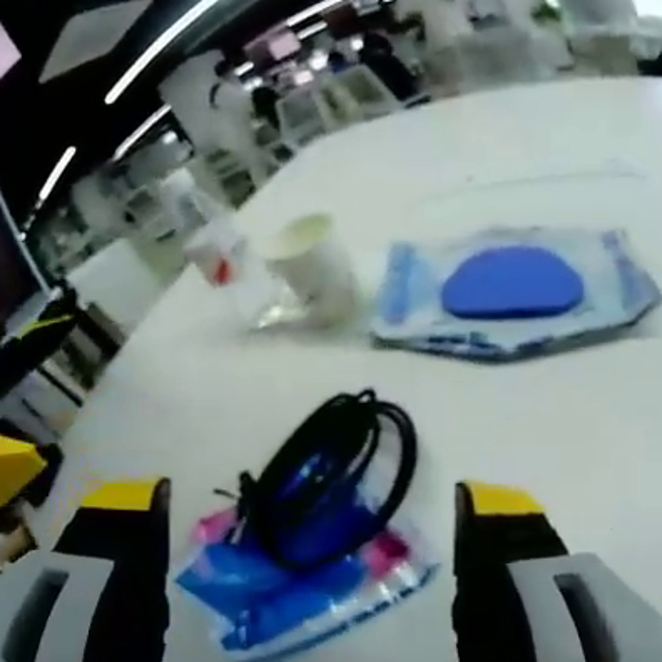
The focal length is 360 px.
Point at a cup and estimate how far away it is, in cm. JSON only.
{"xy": [306, 254], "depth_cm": 26.1}
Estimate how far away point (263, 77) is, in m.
2.825
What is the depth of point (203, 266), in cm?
32.1
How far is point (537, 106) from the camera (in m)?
0.475
